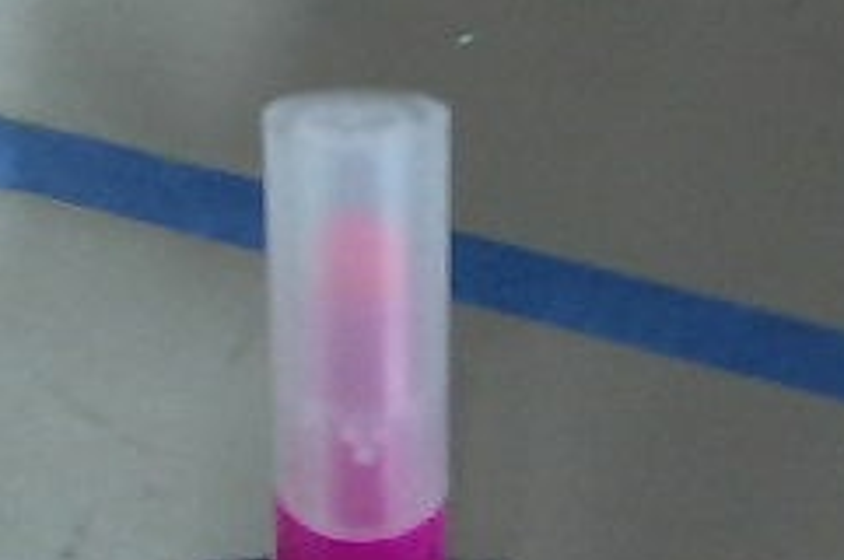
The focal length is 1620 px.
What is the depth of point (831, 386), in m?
0.231
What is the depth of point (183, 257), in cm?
22.8
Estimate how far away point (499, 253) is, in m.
0.227
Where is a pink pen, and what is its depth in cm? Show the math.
Location: (355, 162)
Edge pixels: (278, 504), (443, 504)
Size in the image = 443 - 278 = 165 px
Physical size: about 1.5 cm
Distance from the camera = focal length * physical size / size in the image = 1620 * 1.5 / 165 = 14.7 cm
